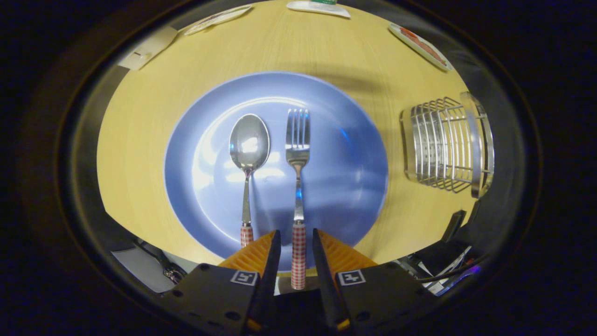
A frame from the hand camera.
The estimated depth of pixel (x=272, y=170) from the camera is 14.4 cm.
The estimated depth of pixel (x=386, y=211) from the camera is 15.8 cm.
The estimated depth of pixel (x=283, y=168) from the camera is 14.5 cm.
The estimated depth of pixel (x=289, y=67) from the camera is 14.0 cm.
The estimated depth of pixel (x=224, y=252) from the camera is 12.2 cm.
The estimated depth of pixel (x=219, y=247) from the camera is 12.4 cm.
